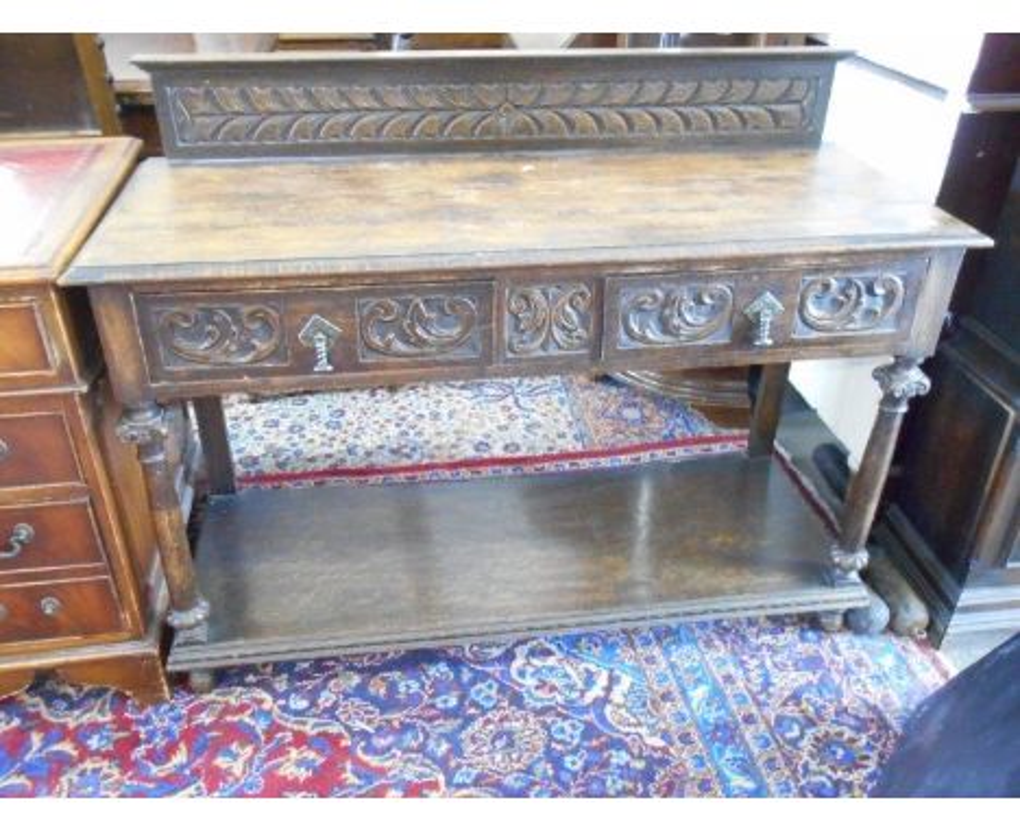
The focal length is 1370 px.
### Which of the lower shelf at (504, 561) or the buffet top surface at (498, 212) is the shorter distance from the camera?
The buffet top surface

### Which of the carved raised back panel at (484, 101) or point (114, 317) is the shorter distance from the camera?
Point (114, 317)

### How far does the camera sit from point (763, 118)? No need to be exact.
Roughly 242 cm

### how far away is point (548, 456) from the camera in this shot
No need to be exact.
Roughly 298 cm

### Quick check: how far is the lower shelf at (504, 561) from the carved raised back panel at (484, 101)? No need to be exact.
Roughly 82 cm

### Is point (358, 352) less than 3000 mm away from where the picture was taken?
Yes

